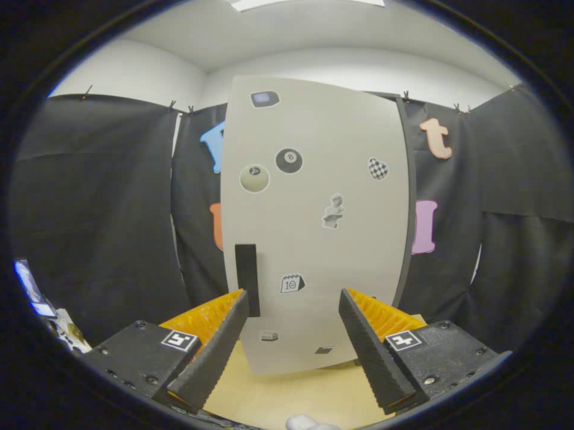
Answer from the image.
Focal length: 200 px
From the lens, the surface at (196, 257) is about 102.5 centimeters away.
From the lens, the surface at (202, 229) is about 102.1 centimeters away.
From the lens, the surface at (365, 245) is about 32.9 centimeters away.
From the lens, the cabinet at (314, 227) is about 30.2 centimeters away.
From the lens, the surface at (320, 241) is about 30.6 centimeters away.
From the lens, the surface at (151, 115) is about 84.4 centimeters away.
